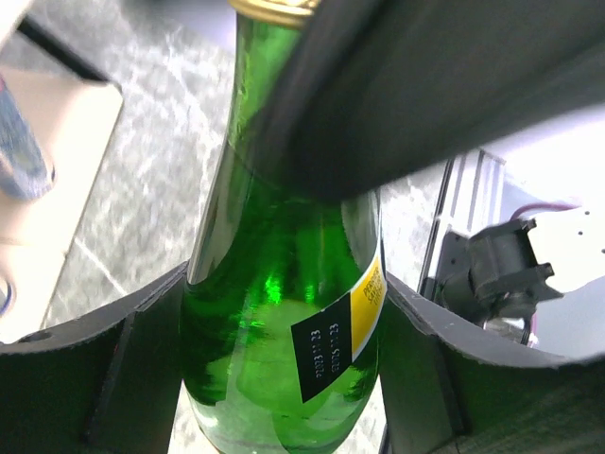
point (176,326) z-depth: 12 cm
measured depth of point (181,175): 47 cm
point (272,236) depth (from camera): 8 cm
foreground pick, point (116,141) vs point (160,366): point (160,366)
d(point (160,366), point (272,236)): 6 cm
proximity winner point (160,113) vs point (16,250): point (16,250)
